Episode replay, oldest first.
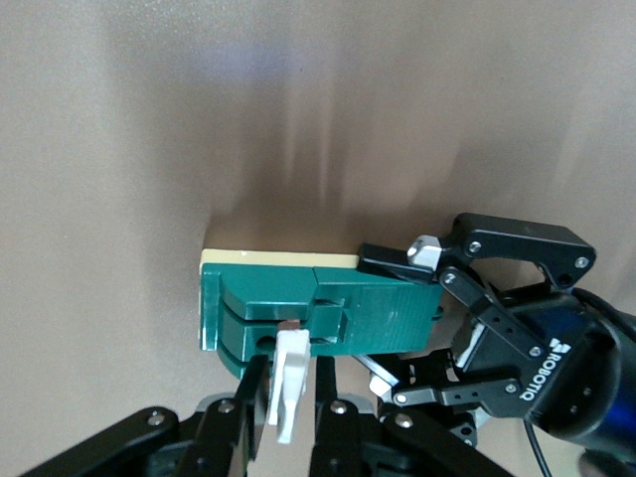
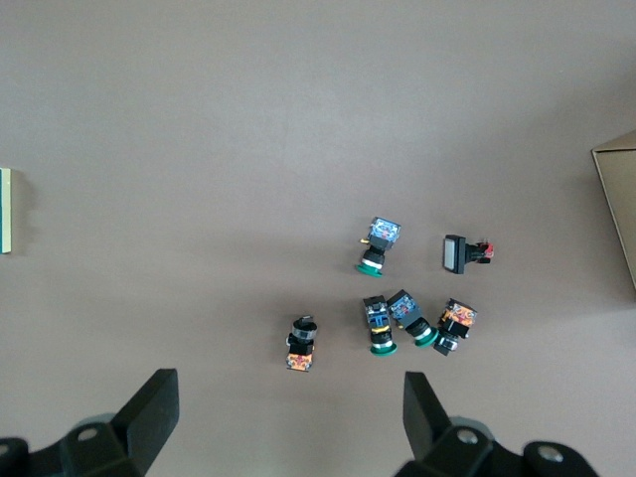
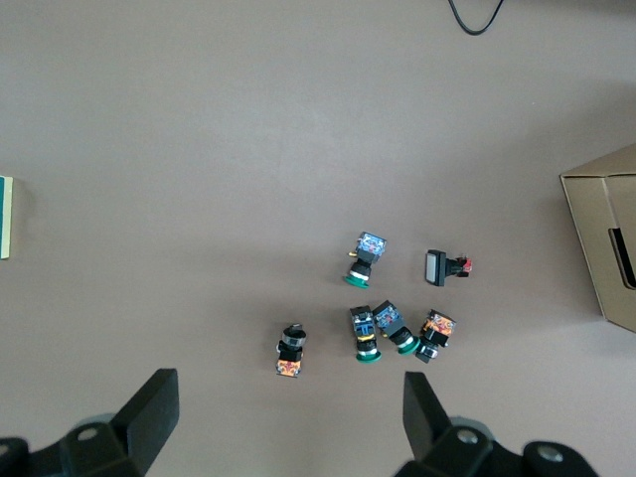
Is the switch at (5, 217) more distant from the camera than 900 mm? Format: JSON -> {"value": false}
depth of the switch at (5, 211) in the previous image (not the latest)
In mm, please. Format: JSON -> {"value_mm": 531}
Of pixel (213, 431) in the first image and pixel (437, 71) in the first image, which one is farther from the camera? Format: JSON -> {"value": "pixel (437, 71) in the first image"}
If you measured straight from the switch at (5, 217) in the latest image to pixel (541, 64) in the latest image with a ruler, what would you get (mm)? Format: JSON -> {"value_mm": 800}
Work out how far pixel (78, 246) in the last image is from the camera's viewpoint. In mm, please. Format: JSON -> {"value_mm": 567}
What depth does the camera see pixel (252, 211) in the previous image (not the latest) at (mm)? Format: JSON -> {"value_mm": 538}
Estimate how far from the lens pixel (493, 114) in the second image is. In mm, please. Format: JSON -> {"value_mm": 513}
